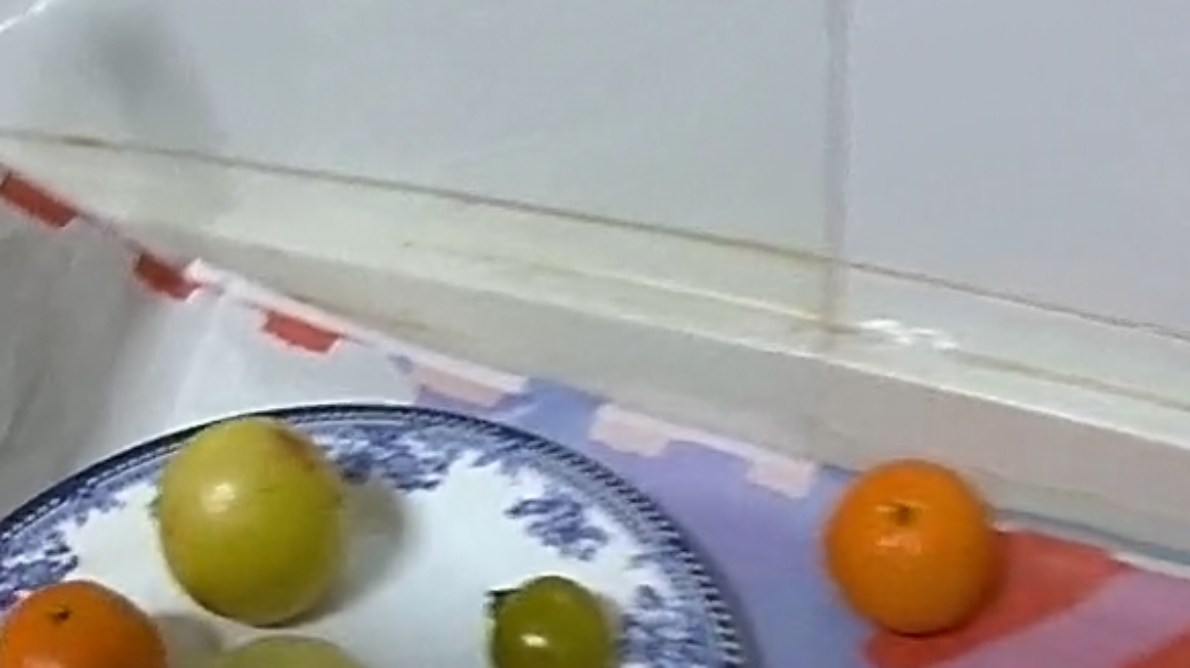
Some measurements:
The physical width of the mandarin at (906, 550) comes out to 1.7 in.
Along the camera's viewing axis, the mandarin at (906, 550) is 10.9 in out.
